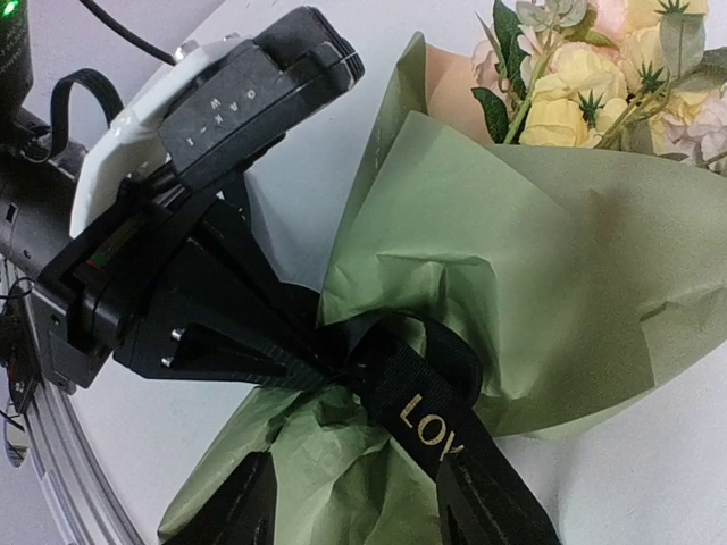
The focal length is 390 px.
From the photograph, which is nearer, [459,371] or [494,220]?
[494,220]

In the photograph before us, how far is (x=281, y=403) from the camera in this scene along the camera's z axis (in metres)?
0.16

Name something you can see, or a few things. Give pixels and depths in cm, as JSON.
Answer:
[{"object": "olive-green paper", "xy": [534, 295], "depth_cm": 10.4}, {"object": "black lettered ribbon", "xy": [432, 410], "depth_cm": 12.0}]

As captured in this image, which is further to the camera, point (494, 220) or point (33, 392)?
point (33, 392)

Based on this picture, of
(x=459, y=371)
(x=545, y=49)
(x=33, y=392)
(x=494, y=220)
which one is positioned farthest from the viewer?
(x=33, y=392)

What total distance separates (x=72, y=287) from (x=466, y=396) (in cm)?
12.5

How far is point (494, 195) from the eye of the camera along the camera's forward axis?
10.8 centimetres

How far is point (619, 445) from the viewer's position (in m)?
0.14

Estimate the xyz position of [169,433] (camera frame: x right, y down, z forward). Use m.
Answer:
(-0.134, 0.116, 0.246)

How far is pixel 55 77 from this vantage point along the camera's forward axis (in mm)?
404

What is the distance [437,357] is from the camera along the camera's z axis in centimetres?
13.4

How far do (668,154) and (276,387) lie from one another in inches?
8.23

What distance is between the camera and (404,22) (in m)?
0.31

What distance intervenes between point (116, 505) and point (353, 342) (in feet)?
0.88

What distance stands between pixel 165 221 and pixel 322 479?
11.0 cm

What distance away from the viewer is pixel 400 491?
0.493ft

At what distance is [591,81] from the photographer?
0.16m

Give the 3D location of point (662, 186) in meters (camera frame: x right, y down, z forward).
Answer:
(0.115, -0.032, 0.113)
